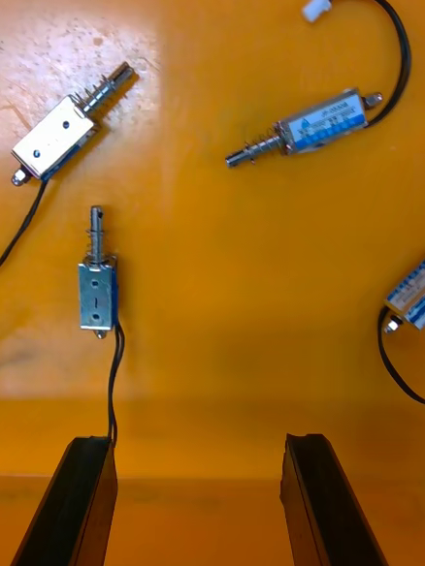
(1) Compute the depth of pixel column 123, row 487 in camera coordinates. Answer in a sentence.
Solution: The distance from the camera to pixel column 123, row 487 is 20.9 centimeters.
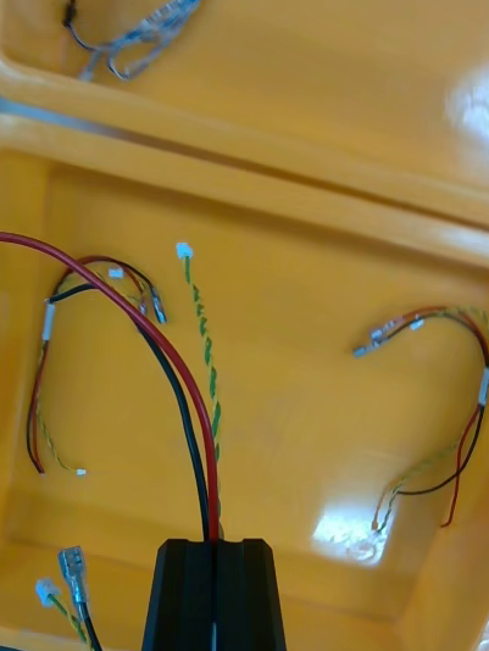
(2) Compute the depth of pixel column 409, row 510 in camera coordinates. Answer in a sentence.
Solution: The distance from the camera to pixel column 409, row 510 is 34.0 centimeters.
